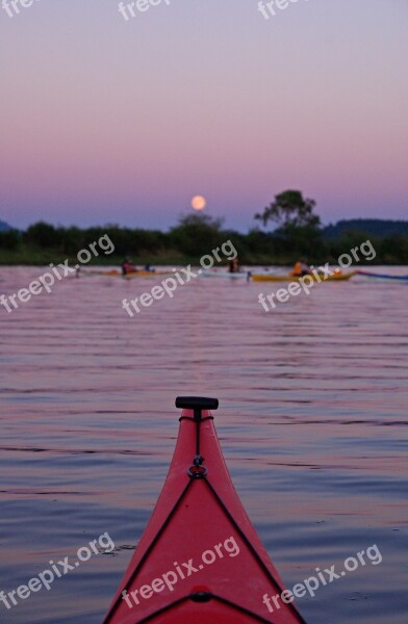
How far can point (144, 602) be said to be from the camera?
16.5ft

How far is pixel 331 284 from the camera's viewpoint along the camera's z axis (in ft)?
225

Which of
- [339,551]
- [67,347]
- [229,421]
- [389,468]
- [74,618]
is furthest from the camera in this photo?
[67,347]

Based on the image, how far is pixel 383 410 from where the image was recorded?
1373 cm

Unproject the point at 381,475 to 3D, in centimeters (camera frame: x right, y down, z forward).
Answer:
(157, 145, 991)

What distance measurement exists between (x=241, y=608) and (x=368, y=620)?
164 centimetres

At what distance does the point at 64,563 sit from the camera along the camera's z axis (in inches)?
284

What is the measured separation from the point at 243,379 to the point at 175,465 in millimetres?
11008

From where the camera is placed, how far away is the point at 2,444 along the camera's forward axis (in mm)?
11234

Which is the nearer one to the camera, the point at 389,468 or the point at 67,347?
the point at 389,468

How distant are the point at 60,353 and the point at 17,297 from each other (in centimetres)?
2235

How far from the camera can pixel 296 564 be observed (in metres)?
7.17

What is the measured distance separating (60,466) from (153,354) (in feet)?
36.2

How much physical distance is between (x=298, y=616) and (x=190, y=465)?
4.03 feet

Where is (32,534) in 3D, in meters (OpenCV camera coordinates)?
(-1.20, 1.56, 7.88)

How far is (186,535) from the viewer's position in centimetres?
555

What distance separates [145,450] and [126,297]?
35.1 m

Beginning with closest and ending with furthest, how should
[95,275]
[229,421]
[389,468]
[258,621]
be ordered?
[258,621]
[389,468]
[229,421]
[95,275]

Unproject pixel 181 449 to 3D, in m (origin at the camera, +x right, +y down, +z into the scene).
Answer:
(-0.12, 0.76, 6.18)

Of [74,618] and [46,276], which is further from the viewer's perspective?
[46,276]

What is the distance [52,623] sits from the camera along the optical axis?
20.2 ft

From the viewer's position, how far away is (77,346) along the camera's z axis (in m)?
22.3

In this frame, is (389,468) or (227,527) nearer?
(227,527)
